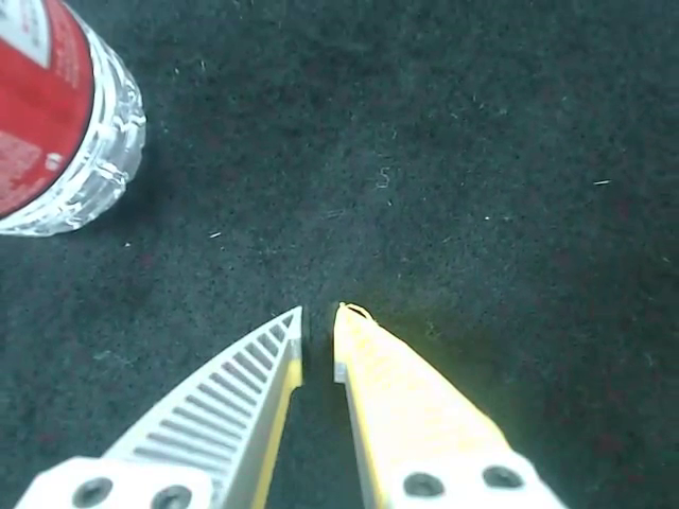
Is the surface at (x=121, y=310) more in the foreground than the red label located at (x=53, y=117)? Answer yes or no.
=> no
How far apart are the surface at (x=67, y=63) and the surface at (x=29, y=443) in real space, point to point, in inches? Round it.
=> ~4in
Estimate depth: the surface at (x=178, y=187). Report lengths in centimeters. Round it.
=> ~14cm
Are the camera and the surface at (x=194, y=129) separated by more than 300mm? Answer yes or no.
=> no
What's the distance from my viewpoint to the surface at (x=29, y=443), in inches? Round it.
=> ~5in
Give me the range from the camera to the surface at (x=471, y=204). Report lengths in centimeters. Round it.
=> ~14cm
